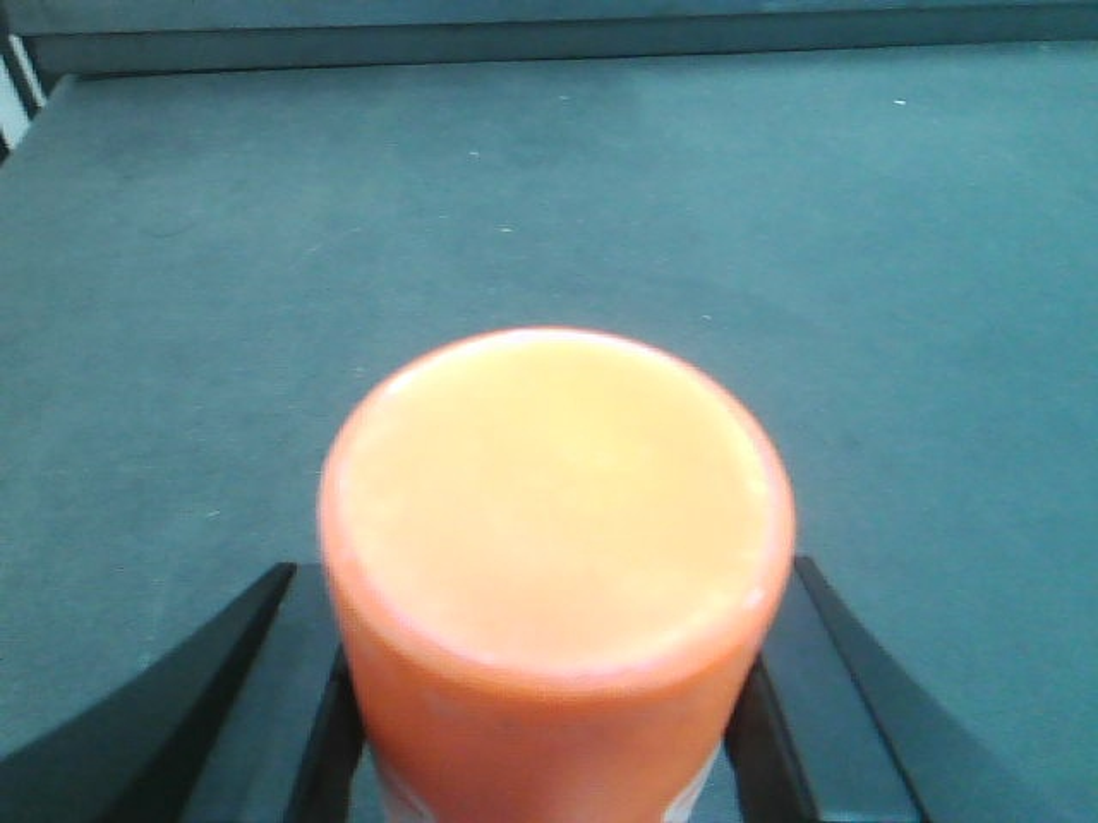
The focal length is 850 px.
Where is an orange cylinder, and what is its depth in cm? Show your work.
Position in the image: (558, 549)
Edge pixels: (328, 575), (790, 575)
Apparent span = 790 − 328 = 462 px
True span ≈ 4.3 cm
Distance from the camera = focal length × true span / apparent span = 850 × 4.3 / 462 = 7.9 cm
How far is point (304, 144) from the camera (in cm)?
76.8
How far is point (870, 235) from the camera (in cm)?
65.7
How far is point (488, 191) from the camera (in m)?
0.709
